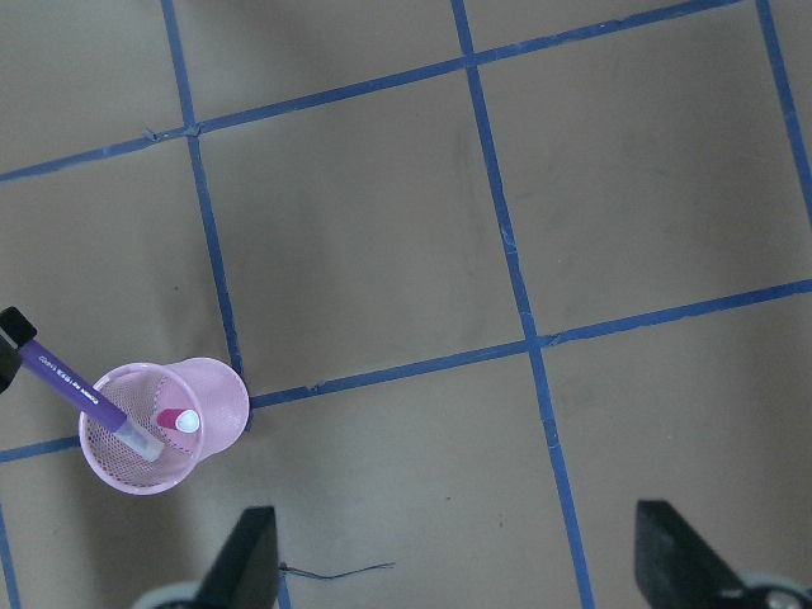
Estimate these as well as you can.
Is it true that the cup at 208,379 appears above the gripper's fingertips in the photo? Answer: Yes.
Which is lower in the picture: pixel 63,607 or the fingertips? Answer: Pixel 63,607.
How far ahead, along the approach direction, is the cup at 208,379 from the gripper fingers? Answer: 11.2 in.
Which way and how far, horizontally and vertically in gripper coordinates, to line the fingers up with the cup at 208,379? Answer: Left 6.5 in / down 1.2 in.
